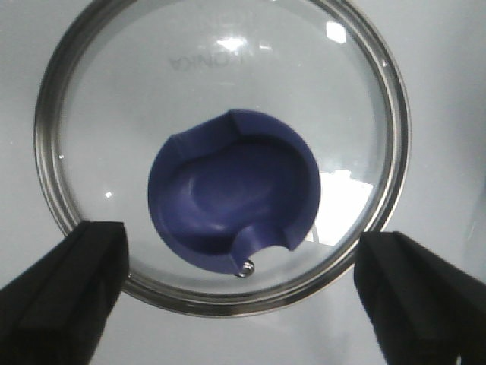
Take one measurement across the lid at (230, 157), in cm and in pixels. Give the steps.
Actual size ~ 18.0 cm
Endpoints: (36, 157), (405, 157)
Apparent size = 405 - 36 = 369 px
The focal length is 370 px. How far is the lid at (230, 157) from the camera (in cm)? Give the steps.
Depth = focal length * actual size / apparent size = 370 * 18.0 / 369 = 18.0 cm
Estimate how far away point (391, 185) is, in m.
0.19
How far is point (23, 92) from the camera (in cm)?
17.4
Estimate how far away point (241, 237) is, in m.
0.14
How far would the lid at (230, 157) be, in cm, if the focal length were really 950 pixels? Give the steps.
Depth = focal length * actual size / apparent size = 950 * 18.0 / 369 = 46.3 cm
